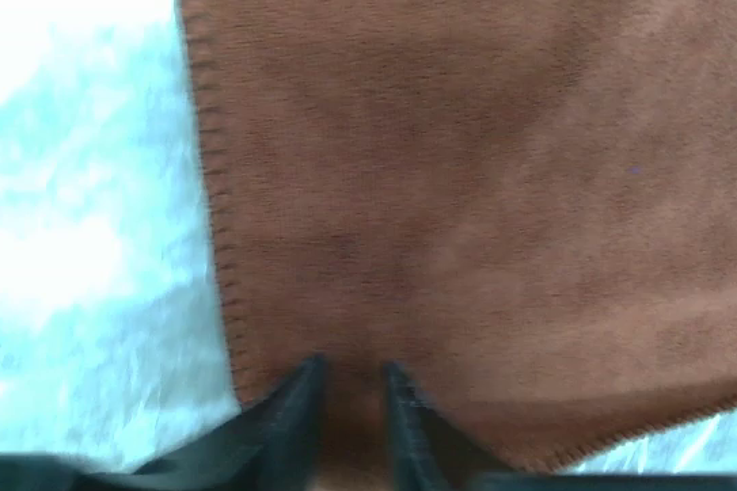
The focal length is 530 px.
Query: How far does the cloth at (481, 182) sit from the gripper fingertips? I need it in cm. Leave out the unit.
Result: 6
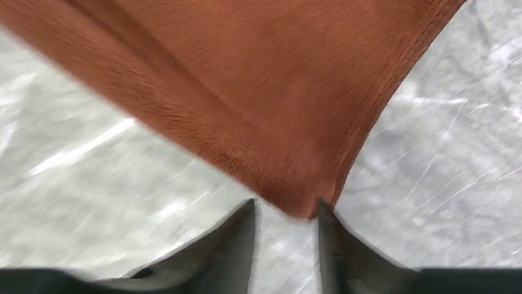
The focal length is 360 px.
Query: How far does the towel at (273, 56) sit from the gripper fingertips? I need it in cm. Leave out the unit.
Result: 6
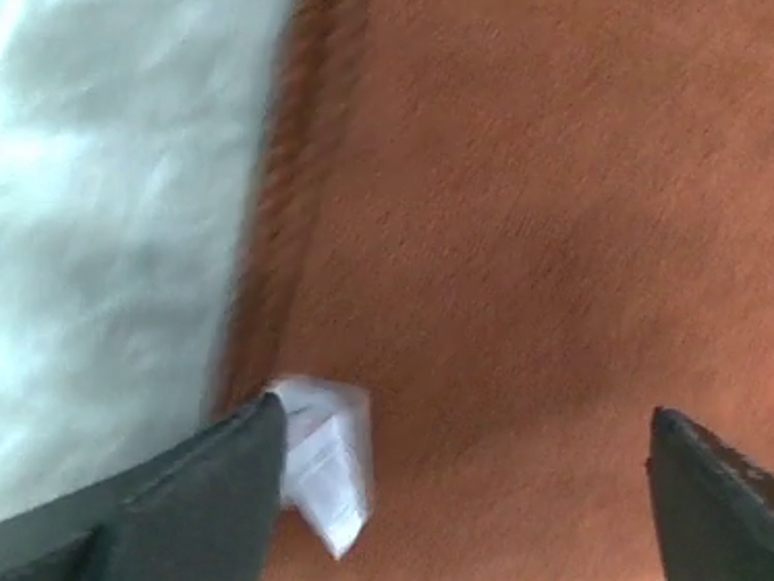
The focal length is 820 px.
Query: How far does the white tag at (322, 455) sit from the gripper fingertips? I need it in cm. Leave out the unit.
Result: 3
